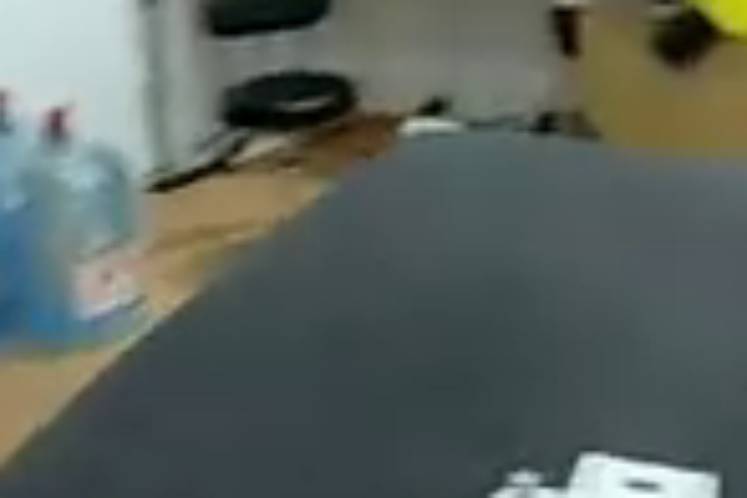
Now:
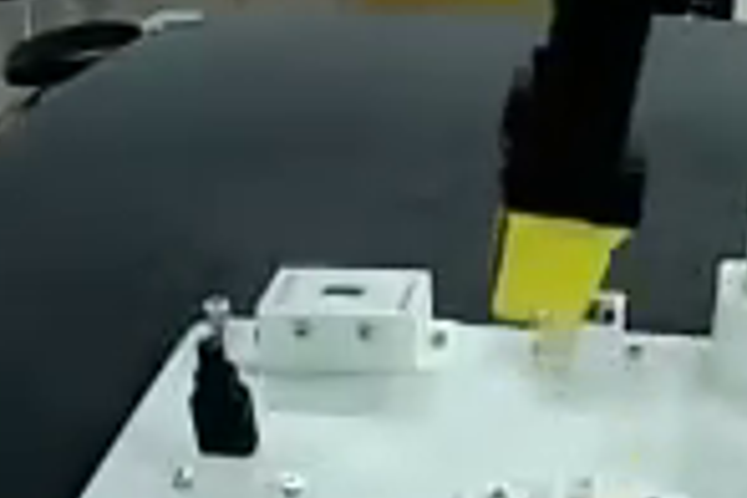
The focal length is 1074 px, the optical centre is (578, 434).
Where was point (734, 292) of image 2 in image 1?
out of view
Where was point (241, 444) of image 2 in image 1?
out of view
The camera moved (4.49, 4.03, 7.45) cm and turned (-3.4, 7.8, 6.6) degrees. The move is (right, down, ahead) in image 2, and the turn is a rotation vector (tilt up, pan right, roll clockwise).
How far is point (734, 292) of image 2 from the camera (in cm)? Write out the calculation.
Same point in image 1: out of view, so can't triangulate
Depth by eye ≈ 32.0 cm
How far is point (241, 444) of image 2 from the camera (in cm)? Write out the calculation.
Same point in image 1: out of view, so can't triangulate
Depth by eye ≈ 26.6 cm
